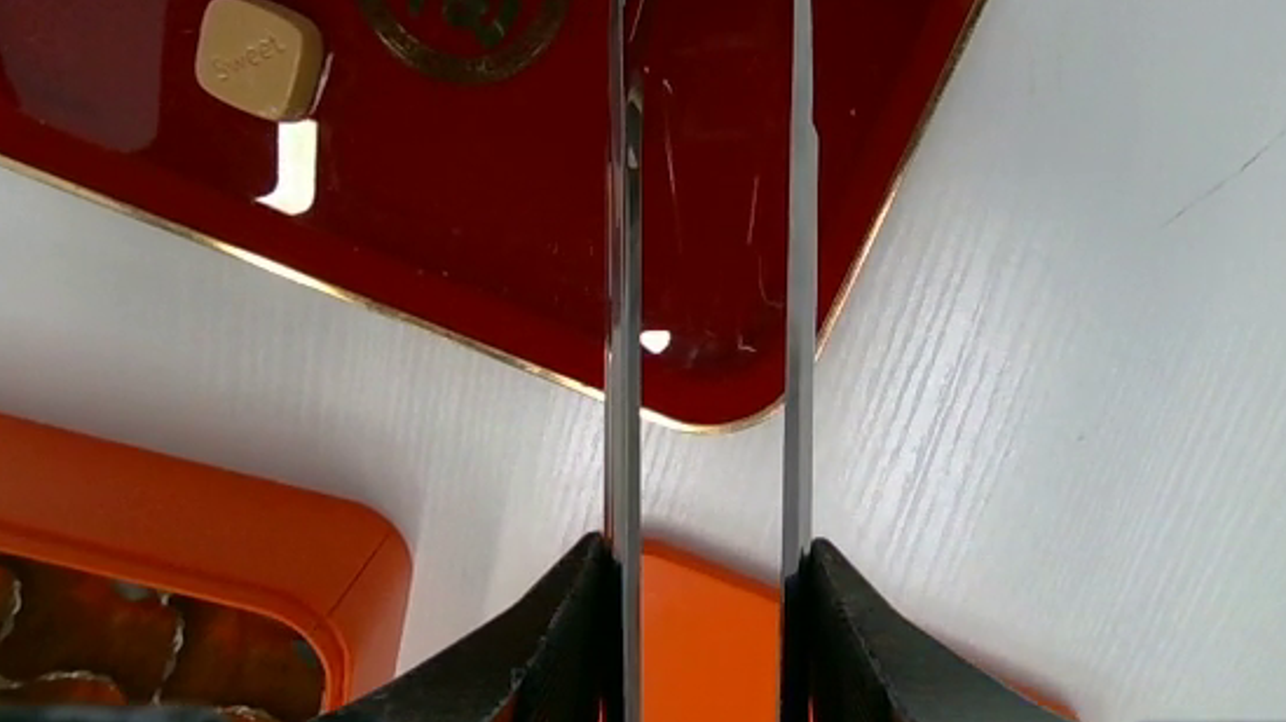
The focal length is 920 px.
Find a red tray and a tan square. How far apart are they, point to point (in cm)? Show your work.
Red tray: at (455, 214), depth ≈ 24.3 cm
Tan square: at (258, 66), depth ≈ 21.9 cm
Offset across the image ≈ 5.1 cm
Depth offset = 24.3 − 21.9 = 2.4 cm
Distance = √(offset across the image² + depth offset²) = √(5.1² + 2.4²) = 5.6 cm
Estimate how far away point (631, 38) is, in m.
0.227
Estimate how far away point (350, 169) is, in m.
0.239
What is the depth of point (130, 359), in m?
0.258
